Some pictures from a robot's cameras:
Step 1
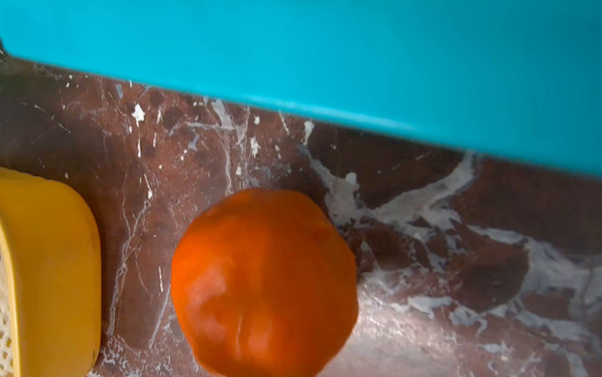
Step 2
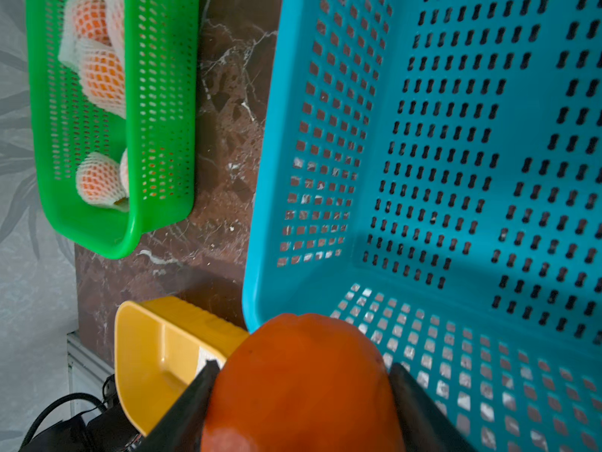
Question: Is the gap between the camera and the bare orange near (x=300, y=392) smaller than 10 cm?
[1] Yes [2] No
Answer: [1]

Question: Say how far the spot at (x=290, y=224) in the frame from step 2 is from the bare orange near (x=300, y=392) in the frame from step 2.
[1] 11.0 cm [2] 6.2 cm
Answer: [1]

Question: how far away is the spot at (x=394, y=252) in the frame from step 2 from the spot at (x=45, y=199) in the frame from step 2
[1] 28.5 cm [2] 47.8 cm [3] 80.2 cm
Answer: [2]

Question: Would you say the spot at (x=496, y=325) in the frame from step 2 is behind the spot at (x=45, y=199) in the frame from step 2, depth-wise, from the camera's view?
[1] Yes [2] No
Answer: [2]

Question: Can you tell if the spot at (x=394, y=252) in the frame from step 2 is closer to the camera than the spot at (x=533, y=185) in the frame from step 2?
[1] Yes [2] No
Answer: [2]

